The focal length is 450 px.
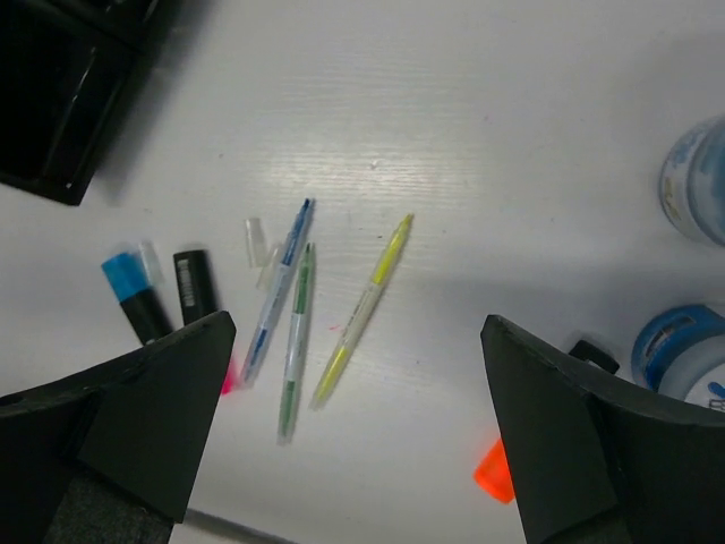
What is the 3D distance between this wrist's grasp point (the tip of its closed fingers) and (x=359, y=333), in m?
0.137

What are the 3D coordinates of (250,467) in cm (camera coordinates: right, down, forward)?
(-9.1, 14.8, 33.0)

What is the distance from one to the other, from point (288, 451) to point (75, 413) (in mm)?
267

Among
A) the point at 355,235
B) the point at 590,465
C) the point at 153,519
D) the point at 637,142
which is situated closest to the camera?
the point at 590,465

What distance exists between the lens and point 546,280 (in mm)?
243

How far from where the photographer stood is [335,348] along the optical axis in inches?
11.50

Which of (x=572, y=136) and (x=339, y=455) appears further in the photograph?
(x=339, y=455)

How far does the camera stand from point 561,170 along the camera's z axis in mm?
233

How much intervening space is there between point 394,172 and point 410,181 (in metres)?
0.011

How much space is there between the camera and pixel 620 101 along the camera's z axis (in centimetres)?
21.9

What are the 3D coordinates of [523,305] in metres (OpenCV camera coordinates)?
(0.085, 0.021, 0.249)

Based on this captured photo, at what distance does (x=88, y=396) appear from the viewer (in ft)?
0.260

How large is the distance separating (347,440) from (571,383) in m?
0.239

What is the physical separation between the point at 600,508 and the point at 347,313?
0.723 ft

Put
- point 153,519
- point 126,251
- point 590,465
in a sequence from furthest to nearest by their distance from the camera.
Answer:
point 126,251 → point 153,519 → point 590,465

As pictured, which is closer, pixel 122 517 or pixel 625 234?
pixel 122 517

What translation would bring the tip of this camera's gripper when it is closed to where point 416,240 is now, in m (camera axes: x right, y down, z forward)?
(0.032, -0.036, 0.115)

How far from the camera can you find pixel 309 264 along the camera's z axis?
28.8 centimetres

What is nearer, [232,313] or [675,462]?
[675,462]

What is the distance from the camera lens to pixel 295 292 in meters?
0.295

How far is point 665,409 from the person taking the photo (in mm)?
71

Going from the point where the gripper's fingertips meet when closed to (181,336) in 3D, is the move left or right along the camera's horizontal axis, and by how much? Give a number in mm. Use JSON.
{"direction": "left", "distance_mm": 45}

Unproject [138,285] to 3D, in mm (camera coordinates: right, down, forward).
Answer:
(-173, 12, 327)

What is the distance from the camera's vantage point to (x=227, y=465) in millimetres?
338

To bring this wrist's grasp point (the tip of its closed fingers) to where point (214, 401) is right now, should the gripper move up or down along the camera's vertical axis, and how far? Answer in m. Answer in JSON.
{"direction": "down", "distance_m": 0.022}

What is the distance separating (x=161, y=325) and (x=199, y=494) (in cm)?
14.1

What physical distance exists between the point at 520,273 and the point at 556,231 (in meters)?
0.030
